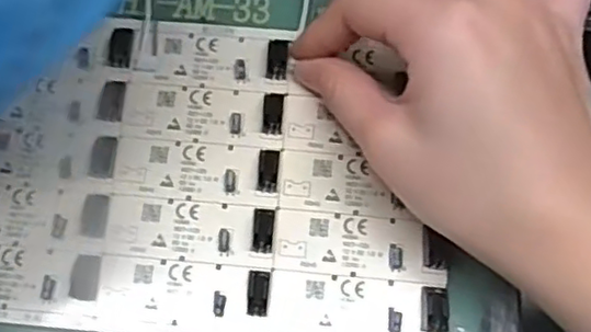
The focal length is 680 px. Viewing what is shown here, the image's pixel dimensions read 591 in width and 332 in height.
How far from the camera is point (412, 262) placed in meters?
0.265

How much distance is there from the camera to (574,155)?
216 mm

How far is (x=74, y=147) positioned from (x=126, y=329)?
7.6 cm

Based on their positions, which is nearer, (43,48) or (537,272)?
(43,48)

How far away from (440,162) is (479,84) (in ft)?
0.087

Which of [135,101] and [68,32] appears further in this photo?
[135,101]

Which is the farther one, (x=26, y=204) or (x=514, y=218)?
(x=26, y=204)

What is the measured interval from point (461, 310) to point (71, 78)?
0.592ft

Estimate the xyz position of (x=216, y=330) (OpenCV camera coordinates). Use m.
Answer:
(-0.030, 0.062, 0.251)

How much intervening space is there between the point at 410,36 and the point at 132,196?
0.121 metres

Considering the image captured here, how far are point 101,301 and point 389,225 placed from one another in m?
0.115

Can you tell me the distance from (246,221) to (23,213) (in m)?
0.088

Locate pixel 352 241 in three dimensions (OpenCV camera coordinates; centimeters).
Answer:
(2.2, 2.9, 26.6)

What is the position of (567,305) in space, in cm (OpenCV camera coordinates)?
(8.2, 4.2, 21.5)

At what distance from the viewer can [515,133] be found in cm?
21.1

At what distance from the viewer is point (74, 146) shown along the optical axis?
26.8cm

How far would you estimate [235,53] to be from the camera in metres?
0.287

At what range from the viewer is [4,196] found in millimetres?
261

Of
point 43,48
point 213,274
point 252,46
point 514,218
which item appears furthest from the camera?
point 252,46

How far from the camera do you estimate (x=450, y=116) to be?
8.48 inches

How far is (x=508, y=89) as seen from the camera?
210 millimetres

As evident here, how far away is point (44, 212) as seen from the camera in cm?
26.1

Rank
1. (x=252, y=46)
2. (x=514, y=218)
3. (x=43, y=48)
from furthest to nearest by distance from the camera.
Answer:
1. (x=252, y=46)
2. (x=514, y=218)
3. (x=43, y=48)
